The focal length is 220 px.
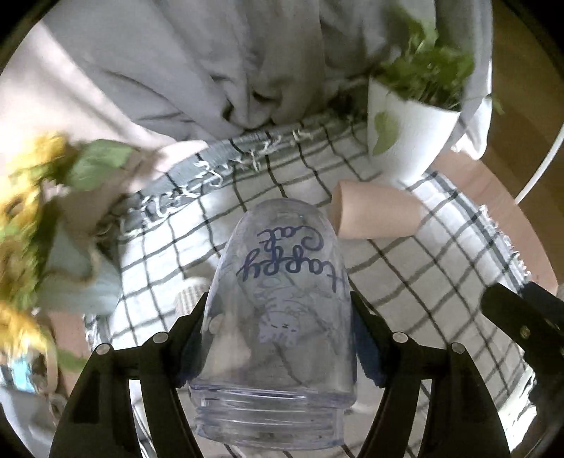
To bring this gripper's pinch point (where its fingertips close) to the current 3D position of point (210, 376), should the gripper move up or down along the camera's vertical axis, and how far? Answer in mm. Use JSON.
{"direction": "down", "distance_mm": 18}

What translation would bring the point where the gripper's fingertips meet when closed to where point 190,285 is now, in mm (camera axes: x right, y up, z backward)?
(-95, -15, -84)

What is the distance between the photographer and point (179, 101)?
22.7 cm

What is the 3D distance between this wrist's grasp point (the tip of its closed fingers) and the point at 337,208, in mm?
145

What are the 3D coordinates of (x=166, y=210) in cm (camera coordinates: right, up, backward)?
(-18.8, 4.7, -32.4)

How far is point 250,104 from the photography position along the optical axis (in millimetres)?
297

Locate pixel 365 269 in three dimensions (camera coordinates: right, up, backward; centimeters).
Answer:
(10.5, -3.7, -24.9)

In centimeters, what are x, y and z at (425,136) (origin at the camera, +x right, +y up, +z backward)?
(18.6, 13.1, -20.7)

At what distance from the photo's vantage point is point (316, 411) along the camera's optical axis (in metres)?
0.062

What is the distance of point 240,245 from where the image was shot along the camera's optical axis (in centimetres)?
10.5

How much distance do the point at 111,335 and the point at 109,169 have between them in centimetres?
24.3

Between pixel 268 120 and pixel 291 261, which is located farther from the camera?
pixel 268 120

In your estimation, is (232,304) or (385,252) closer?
(232,304)

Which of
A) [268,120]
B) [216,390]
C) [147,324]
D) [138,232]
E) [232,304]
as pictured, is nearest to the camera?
[216,390]

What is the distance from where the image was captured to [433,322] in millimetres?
203

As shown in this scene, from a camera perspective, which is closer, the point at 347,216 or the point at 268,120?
the point at 347,216

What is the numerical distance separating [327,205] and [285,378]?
26.1 centimetres

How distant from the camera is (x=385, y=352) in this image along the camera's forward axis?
69 mm

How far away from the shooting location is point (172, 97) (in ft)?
0.703

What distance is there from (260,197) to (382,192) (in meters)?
0.172

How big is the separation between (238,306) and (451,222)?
33.6 cm

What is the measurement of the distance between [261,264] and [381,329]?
6.1cm

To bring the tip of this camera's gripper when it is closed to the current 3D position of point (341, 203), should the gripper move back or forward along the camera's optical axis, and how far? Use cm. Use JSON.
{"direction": "forward", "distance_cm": 9.0}

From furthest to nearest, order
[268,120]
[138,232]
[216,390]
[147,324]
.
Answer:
1. [268,120]
2. [138,232]
3. [147,324]
4. [216,390]

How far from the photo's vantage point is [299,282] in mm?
89

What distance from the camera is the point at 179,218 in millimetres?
318

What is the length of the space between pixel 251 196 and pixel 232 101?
151mm
